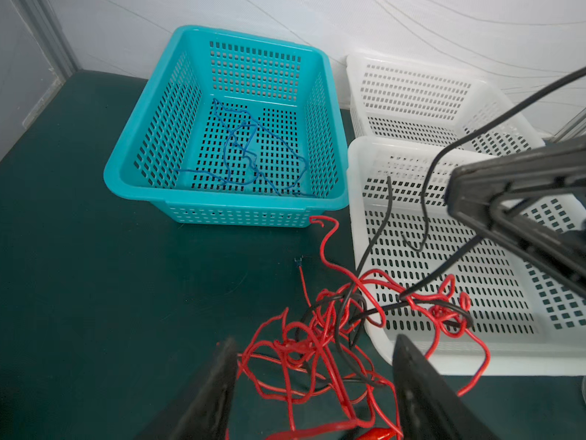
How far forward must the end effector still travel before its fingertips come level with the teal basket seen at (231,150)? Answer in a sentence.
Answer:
That'd be 37.1 centimetres.
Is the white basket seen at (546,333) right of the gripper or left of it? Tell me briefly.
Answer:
Right, judging by the image.
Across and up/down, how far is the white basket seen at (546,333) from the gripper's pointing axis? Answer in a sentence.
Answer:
It's 33.0 centimetres right and 21.0 centimetres down in the gripper's frame.
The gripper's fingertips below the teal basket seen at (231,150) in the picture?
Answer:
Yes.
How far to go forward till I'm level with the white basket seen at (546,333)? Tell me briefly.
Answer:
17.2 centimetres or so.
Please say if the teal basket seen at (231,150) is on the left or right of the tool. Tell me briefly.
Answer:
Left, no doubt.
